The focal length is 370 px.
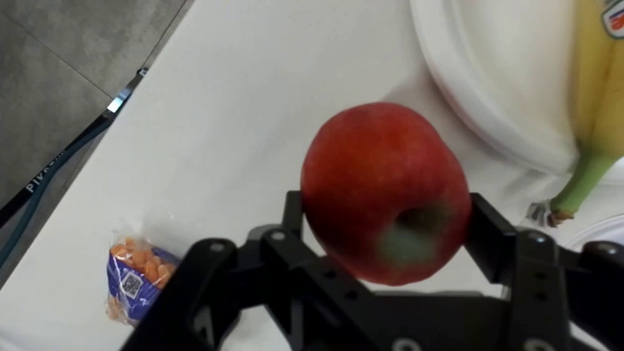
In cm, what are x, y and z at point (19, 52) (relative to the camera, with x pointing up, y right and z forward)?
(39.3, -93.5, 118.9)

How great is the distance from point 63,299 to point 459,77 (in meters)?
0.331

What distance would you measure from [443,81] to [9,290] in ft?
1.186

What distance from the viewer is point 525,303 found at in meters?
0.083

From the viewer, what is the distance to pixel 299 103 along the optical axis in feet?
0.639

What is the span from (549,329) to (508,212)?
0.510 ft

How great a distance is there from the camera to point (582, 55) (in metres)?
0.157

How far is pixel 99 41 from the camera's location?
1.151 m

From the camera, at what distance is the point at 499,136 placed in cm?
17.5

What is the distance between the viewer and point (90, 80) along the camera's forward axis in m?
1.210

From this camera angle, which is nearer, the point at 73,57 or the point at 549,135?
the point at 549,135

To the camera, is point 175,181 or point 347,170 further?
point 175,181

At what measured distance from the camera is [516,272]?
0.096 m

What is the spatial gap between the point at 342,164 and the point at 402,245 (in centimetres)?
3.5

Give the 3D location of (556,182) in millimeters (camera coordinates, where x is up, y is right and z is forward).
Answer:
(-4, 133, 201)

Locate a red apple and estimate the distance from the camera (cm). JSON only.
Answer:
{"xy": [378, 173], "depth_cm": 12.2}

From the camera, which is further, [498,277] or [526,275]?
[498,277]

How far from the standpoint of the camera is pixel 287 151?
0.209 m
